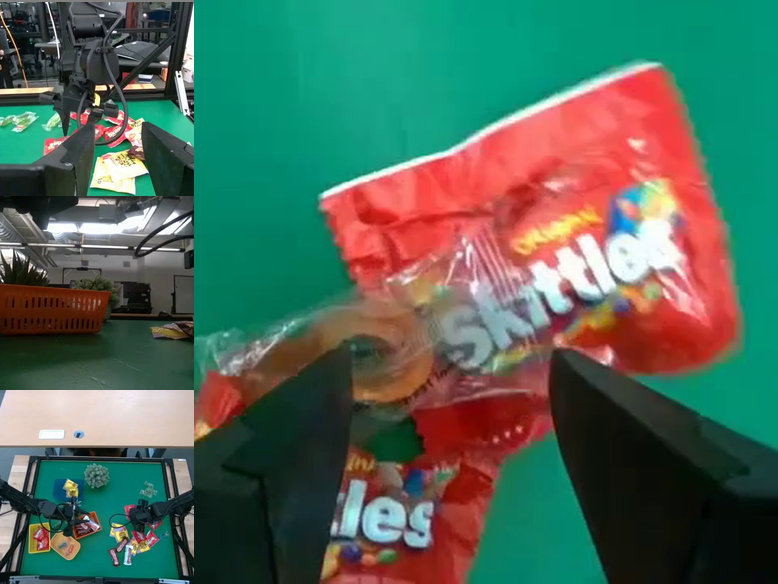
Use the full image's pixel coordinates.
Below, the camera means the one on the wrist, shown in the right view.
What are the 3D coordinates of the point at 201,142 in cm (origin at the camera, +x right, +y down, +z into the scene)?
(-6.0, -3.2, 10.3)

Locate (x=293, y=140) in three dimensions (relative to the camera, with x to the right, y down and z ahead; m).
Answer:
(-0.042, -0.033, 0.109)

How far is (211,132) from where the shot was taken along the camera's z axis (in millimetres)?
103

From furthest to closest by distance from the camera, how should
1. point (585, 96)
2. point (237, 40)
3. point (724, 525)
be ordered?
point (585, 96), point (237, 40), point (724, 525)

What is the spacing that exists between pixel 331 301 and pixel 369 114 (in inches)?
1.66

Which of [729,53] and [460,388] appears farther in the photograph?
[729,53]

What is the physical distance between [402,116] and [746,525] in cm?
9.6

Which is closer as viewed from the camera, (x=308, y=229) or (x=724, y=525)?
(x=724, y=525)

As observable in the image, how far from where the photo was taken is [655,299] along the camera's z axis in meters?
0.127

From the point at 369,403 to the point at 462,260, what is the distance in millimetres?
37

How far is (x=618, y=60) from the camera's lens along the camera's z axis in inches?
5.20

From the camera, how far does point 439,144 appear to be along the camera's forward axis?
0.391 feet

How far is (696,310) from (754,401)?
0.124 ft

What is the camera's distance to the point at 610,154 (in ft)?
0.409

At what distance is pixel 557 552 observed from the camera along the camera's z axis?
135 mm

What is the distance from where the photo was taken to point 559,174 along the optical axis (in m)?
0.122

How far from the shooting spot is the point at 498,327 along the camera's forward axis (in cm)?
11.6

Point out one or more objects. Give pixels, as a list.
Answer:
- clear-wrapped sweet (400,378)
